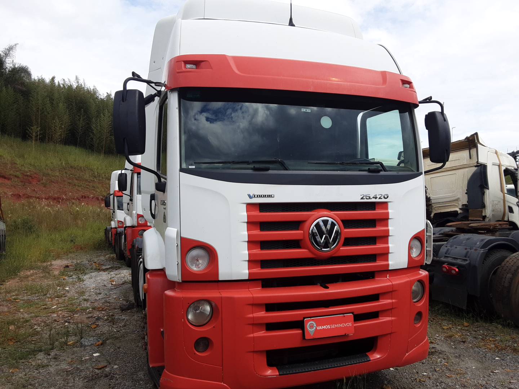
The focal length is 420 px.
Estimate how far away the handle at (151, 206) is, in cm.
410.0
